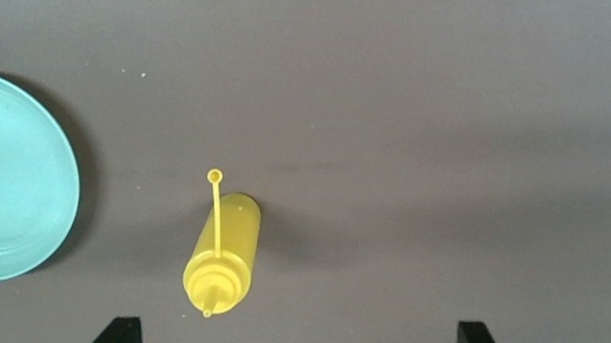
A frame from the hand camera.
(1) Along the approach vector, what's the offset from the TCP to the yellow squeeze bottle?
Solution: Around 20.4cm forward.
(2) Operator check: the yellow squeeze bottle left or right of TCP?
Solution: I'm going with left.
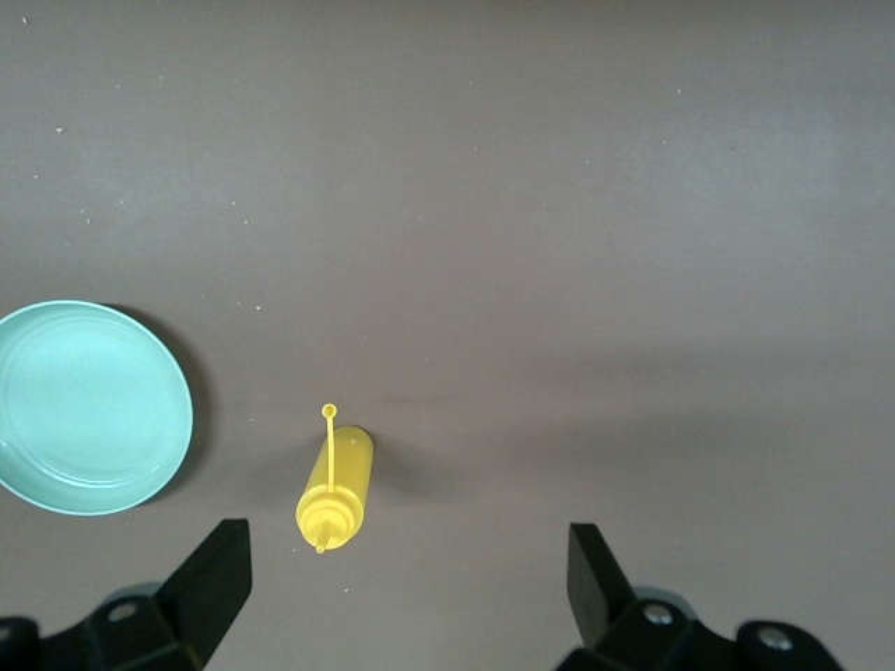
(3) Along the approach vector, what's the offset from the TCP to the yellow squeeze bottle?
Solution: Around 20.3cm forward.
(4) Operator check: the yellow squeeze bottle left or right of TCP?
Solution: I'm going with left.
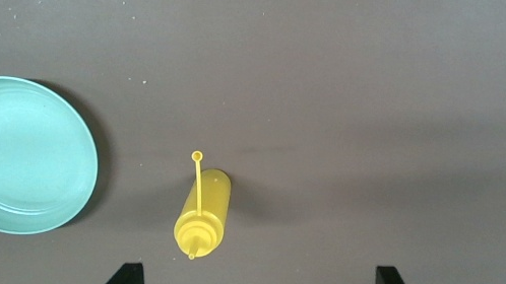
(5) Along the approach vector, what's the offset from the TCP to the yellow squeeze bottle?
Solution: Around 20.7cm forward.
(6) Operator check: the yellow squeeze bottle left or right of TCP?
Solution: I'm going with left.
